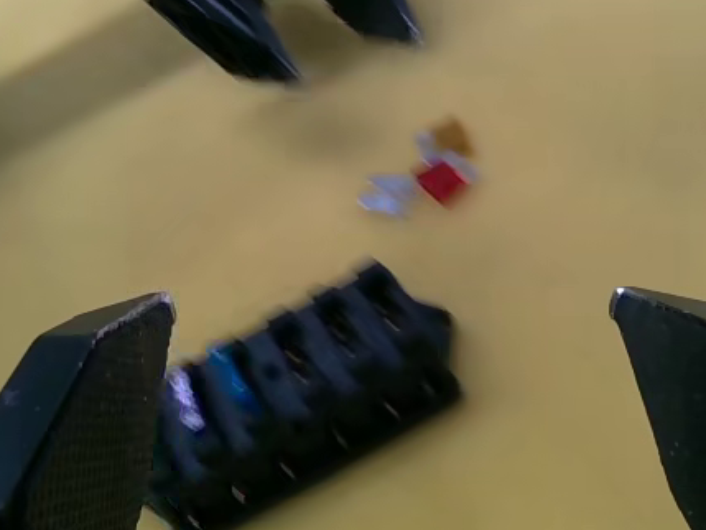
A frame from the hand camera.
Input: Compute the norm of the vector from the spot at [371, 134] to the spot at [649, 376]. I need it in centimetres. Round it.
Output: It comes to 18 cm.
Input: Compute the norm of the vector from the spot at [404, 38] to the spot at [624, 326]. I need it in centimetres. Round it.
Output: It comes to 22 cm.
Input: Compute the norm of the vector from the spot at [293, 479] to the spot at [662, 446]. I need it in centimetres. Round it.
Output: It comes to 12 cm.
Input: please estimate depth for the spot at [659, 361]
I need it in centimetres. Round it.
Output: It's roughly 9 cm from the lens.
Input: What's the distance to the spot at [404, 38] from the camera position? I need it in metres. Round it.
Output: The spot at [404, 38] sits about 0.29 m away.
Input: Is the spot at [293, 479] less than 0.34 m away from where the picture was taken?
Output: yes
